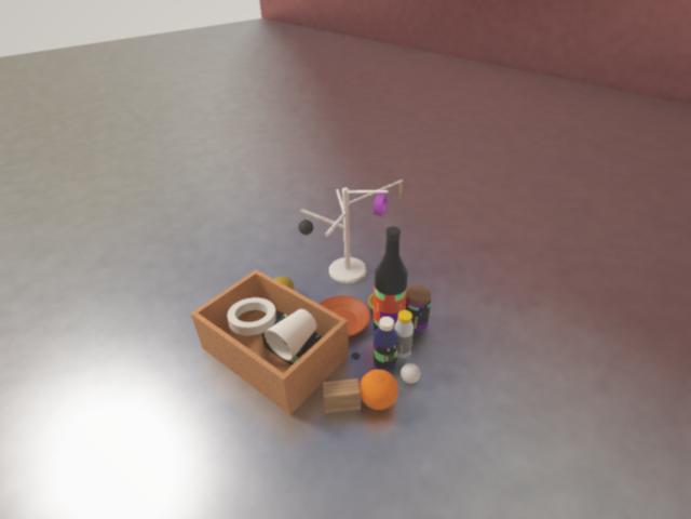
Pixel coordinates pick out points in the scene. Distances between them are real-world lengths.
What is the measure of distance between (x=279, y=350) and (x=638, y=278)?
1027mm

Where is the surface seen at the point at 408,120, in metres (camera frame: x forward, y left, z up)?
(2.269, -0.333, 0.732)

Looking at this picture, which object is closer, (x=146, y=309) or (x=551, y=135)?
(x=146, y=309)

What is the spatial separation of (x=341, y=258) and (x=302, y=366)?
492 millimetres

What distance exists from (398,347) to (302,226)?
418 mm

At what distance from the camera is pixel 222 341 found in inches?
36.96

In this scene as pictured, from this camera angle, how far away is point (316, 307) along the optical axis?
98.9 cm

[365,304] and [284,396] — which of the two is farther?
[365,304]

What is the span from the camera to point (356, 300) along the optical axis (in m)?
1.149

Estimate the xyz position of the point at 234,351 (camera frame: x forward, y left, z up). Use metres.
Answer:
(0.925, 0.238, -0.199)

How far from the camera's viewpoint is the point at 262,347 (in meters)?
1.051

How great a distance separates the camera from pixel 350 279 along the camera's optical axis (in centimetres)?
123.0

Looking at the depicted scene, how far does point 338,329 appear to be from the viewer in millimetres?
935

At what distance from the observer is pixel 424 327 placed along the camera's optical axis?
1.076 m

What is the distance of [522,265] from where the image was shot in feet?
4.205

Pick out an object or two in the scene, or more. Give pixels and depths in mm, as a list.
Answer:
- cup [292,333]: 906 mm
- bottle [404,333]: 967 mm
- jar [418,306]: 1027 mm

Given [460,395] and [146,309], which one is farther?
[146,309]

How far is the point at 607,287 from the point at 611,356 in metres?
0.264
